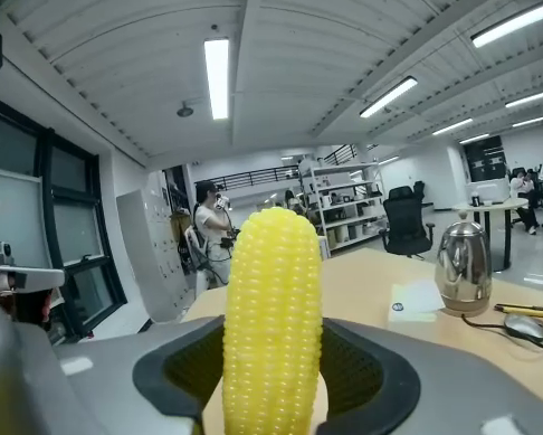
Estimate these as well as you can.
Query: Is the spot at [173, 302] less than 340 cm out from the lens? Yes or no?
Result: Yes
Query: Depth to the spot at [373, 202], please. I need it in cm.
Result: Roughly 385 cm
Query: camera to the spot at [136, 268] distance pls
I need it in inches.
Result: Roughly 73 in
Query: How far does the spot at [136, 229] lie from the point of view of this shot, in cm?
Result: Roughly 189 cm
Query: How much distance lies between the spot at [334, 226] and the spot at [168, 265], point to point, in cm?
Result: Roughly 309 cm
